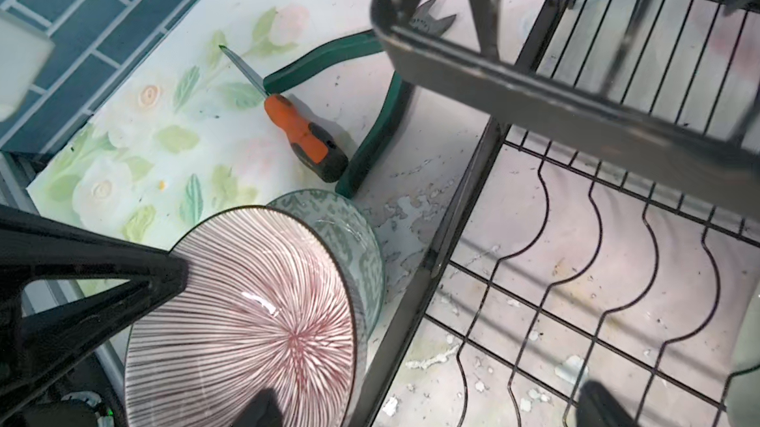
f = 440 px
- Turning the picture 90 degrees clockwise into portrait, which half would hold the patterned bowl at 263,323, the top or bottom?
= top
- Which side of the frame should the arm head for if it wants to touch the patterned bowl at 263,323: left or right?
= left
